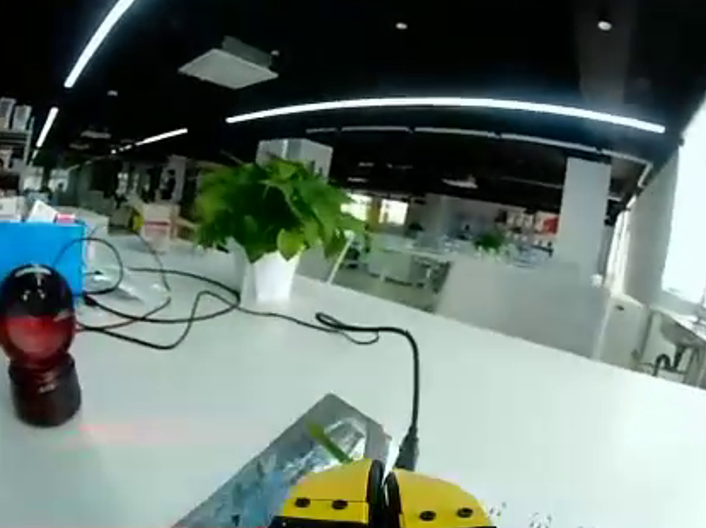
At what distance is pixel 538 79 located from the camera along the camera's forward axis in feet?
8.908

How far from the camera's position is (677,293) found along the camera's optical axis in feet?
6.844

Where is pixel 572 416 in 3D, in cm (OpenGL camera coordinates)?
(28.3, -19.8, -37.8)

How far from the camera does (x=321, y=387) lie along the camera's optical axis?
41.3cm

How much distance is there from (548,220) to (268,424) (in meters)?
5.194

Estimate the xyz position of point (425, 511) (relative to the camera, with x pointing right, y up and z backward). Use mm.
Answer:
(16, -60, -72)

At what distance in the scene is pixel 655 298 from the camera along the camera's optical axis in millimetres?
2681

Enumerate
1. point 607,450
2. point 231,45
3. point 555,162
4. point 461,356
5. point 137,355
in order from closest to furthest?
point 607,450
point 137,355
point 461,356
point 231,45
point 555,162

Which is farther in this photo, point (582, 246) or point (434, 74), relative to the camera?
point (582, 246)

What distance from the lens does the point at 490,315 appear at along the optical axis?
2.782 ft

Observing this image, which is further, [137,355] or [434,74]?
[434,74]

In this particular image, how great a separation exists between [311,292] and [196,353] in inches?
18.80

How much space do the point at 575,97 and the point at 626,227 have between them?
9.509ft

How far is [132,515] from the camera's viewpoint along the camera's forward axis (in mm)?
164

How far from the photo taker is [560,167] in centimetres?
450.9

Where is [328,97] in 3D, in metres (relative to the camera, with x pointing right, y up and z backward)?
(-0.369, 2.151, -4.333)

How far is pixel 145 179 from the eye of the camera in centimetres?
540.3

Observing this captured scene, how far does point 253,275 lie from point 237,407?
413 mm

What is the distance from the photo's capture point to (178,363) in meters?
0.407

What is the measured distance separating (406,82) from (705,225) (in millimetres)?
3231

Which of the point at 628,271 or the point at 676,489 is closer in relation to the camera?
the point at 676,489

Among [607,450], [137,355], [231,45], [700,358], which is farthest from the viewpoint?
[231,45]

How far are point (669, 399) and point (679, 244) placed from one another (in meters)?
3.098
